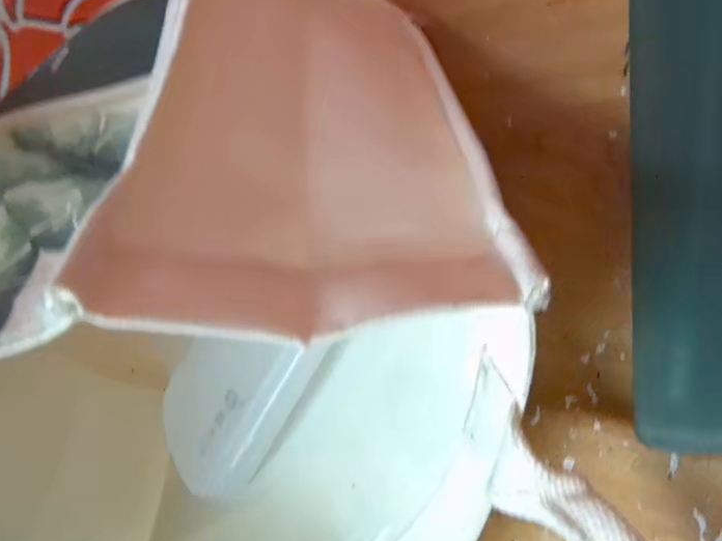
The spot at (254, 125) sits 24.0 centimeters from the camera.
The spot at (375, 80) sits 28.5 centimeters from the camera.
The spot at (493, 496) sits 23.4 centimeters from the camera.
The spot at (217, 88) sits 24.3 centimeters from the camera.
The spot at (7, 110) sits 26.7 centimeters from the camera.
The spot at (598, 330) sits 27.3 centimeters from the camera.
